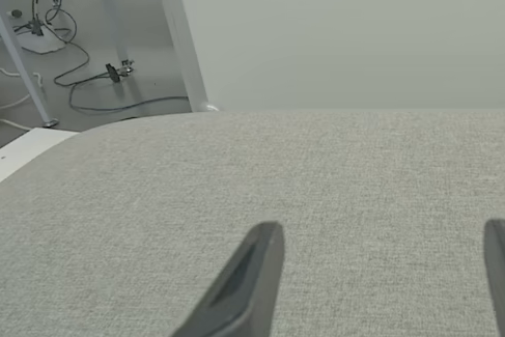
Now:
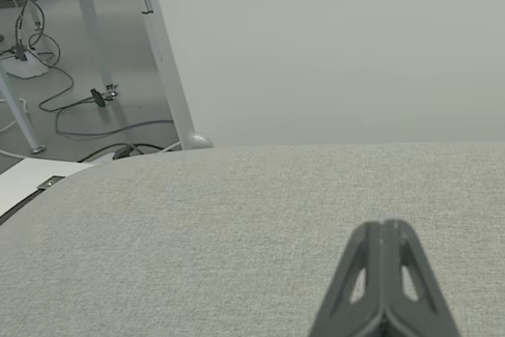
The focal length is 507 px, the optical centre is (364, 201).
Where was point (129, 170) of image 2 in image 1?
[132, 130]
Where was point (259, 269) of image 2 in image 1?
hidden
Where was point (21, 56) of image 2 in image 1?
[37, 31]
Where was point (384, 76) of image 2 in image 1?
[410, 42]
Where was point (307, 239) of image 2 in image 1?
[326, 202]
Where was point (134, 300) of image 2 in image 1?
[128, 265]
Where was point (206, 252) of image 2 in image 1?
[212, 215]
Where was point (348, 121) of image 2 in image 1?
[370, 92]
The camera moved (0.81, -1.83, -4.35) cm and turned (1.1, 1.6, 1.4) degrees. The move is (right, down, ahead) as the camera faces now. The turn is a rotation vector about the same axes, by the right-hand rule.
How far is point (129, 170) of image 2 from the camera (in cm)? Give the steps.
In image 1: (132, 130)
Lens distortion: small
Without the rotation = (132, 130) rotated by (-1.1, -1.6, -1.4) degrees = (114, 145)
Shift in y = 145 - 170 = -25 px
Pixels from centre = 145 - 201 = -56 px
Depth = (focal length * move down - pixels from centre * move ahead) / shift = (507 * (-1.83) - (-56) * (-4.35)) / (-25) = (-927.81 - 243.6) / (-25) = -1171.41 / (-25) = 46.9 cm
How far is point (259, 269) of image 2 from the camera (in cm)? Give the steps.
In image 1: hidden, so can't triangulate
Depth by eye ≈ 32.5 cm
